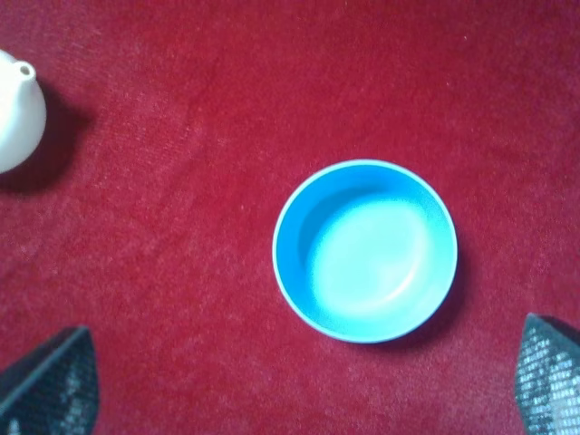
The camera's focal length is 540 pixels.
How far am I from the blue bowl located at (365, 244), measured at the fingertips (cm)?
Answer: 27.7 cm in a straight line.
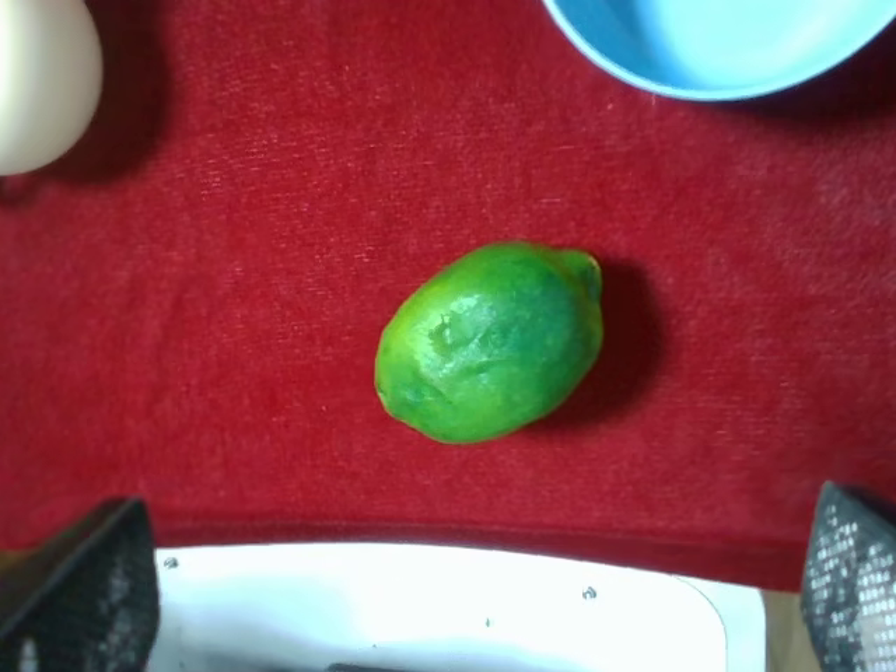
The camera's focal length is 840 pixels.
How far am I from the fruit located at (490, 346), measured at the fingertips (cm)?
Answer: 14.8 cm in a straight line.
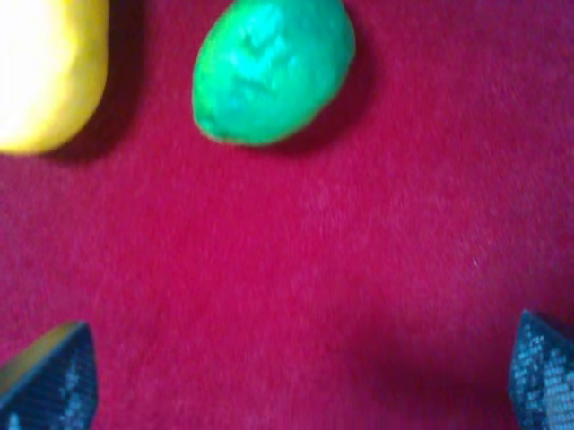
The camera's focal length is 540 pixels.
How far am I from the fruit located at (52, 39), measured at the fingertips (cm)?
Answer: 18.4 cm in a straight line.
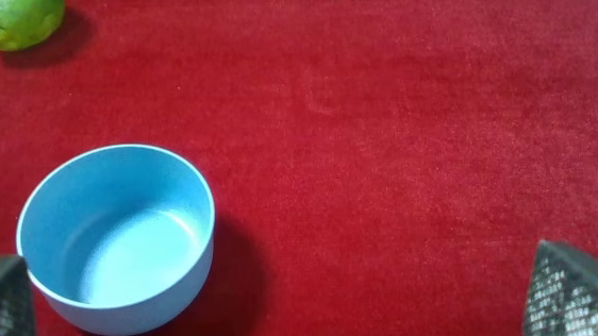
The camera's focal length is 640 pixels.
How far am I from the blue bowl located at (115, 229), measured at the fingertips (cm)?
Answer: 33.4 cm in a straight line.
